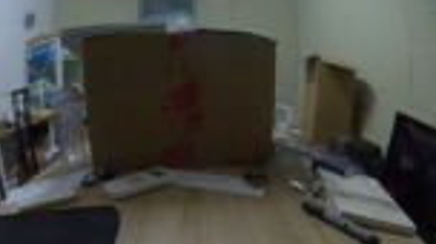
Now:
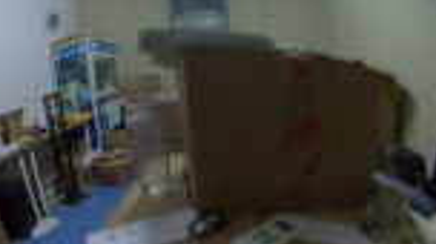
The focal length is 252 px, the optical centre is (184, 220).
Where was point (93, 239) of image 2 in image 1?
[13, 192]
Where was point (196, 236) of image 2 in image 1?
[84, 184]
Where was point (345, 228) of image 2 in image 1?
[227, 179]
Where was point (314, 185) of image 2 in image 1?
[198, 143]
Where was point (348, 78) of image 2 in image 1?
[230, 45]
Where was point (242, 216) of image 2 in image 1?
[131, 172]
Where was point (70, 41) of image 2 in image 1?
[43, 40]
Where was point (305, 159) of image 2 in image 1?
[185, 118]
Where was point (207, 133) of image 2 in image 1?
[97, 101]
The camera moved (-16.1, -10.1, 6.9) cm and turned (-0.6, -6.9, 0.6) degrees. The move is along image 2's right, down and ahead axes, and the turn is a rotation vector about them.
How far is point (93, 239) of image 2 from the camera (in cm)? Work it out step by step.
Same point in image 1: (13, 192)
Lens distortion: too large to triangulate
Depth by eye: about 44.3 cm
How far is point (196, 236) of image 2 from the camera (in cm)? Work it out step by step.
Same point in image 1: (84, 184)
Lens distortion: too large to triangulate
Depth by eye: about 41.9 cm
